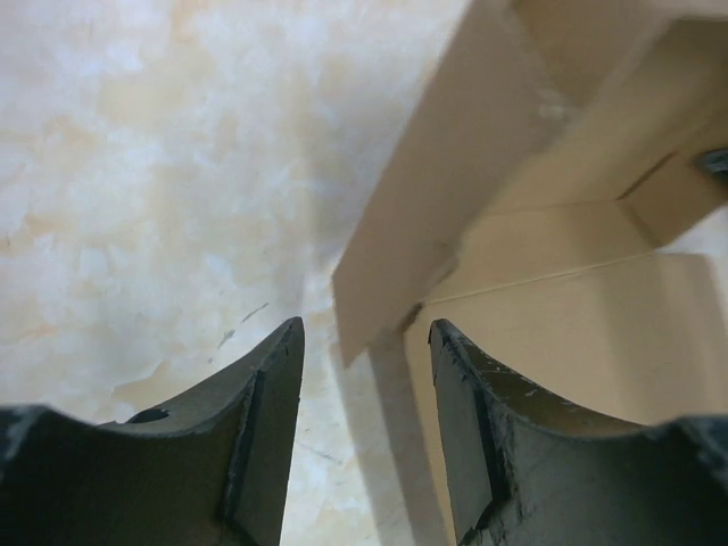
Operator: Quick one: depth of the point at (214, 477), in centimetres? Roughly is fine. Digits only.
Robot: 6
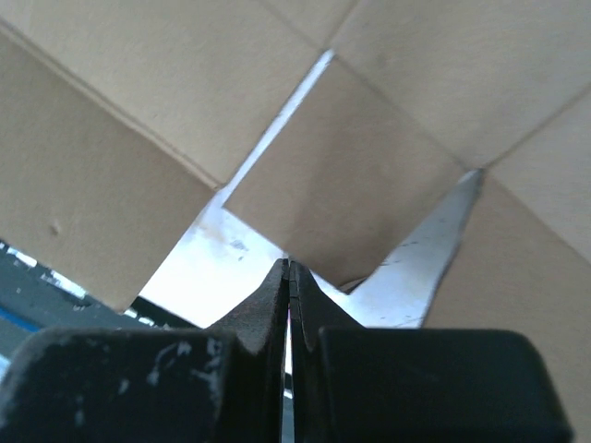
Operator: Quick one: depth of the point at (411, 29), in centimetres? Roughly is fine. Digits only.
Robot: 10
